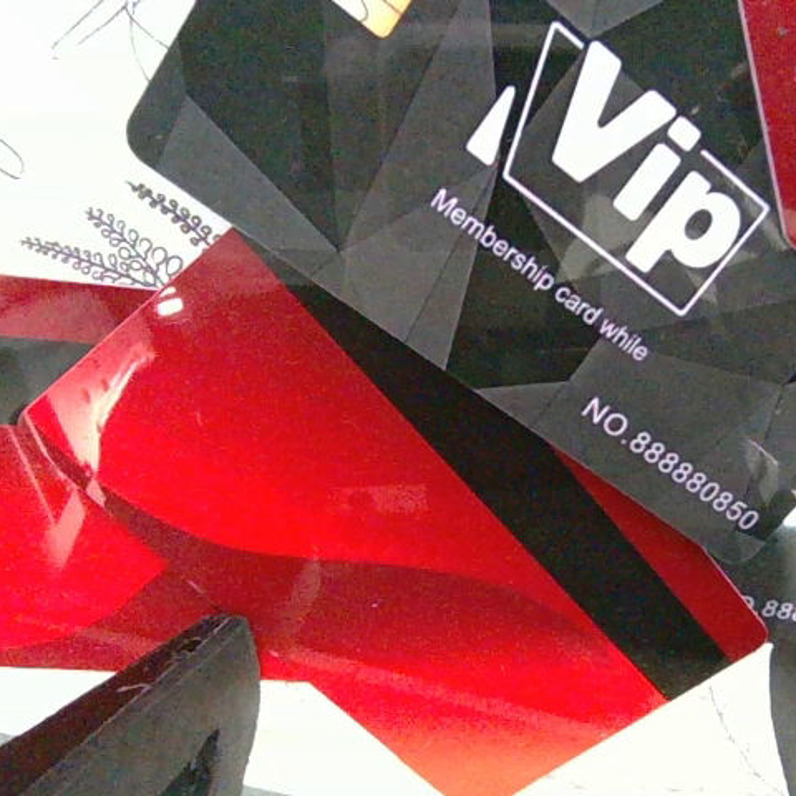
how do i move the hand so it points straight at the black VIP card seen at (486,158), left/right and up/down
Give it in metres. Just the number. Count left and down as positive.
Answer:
(0.004, -0.062)
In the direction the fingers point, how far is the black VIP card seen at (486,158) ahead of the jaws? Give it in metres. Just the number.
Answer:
0.007
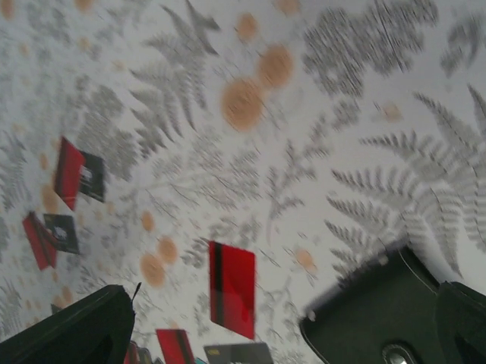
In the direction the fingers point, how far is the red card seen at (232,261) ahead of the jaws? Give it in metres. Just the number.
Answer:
0.160
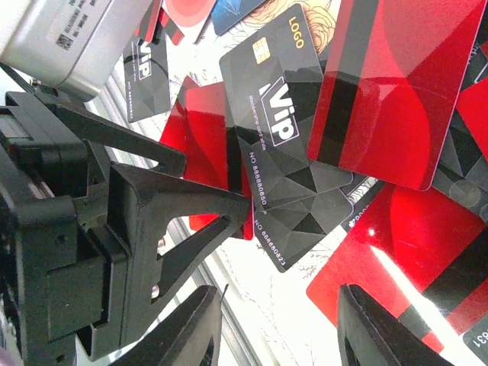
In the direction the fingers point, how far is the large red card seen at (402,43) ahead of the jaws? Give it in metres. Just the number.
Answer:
0.061
